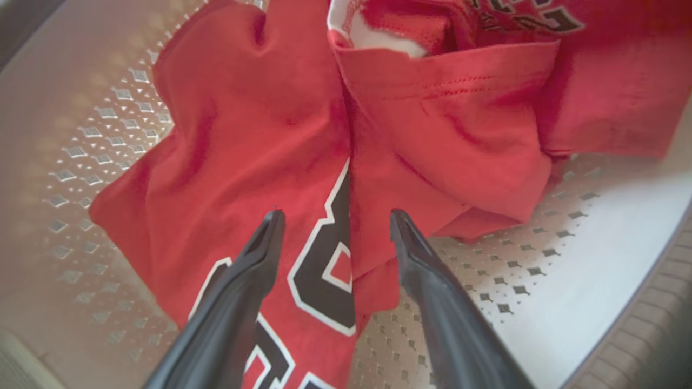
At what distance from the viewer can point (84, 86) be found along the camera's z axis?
11.2 centimetres

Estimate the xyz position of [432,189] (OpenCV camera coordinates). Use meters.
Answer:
(0.044, 0.001, 0.131)

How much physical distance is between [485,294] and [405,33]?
14.2 cm

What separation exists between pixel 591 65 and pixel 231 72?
15.6 centimetres

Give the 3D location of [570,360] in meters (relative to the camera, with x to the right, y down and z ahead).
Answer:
(0.085, 0.065, 0.093)

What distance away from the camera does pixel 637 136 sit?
0.104m

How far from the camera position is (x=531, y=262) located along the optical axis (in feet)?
0.450

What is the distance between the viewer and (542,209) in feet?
0.498

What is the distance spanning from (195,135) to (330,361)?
121mm

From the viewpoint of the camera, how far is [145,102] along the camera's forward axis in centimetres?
13.7

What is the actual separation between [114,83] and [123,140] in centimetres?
3.3

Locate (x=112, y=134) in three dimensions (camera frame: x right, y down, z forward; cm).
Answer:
(-12.1, -2.7, 13.4)

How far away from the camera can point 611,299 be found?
0.319 ft

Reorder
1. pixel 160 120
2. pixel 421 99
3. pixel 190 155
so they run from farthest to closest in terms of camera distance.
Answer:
pixel 160 120 > pixel 190 155 > pixel 421 99

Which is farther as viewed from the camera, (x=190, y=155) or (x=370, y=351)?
(x=370, y=351)

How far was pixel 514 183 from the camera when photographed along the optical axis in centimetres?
12.0

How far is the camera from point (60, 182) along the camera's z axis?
123mm

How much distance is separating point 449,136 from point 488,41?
0.047 meters

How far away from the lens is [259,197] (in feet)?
0.416

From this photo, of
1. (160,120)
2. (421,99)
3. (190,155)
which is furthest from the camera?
(160,120)

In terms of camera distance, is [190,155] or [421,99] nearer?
[421,99]

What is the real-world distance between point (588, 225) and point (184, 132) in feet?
0.673

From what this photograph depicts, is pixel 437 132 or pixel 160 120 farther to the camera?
pixel 160 120
